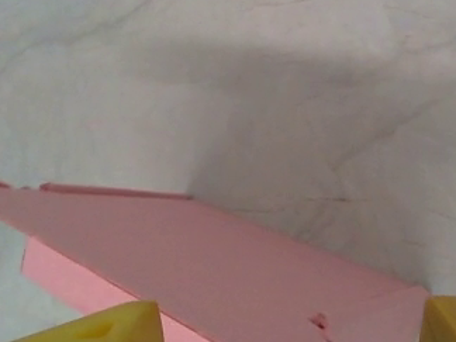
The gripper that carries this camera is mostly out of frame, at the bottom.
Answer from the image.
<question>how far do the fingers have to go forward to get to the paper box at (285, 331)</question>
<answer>4.9 centimetres</answer>
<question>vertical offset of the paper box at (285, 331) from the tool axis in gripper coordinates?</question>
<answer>down 5.3 centimetres</answer>
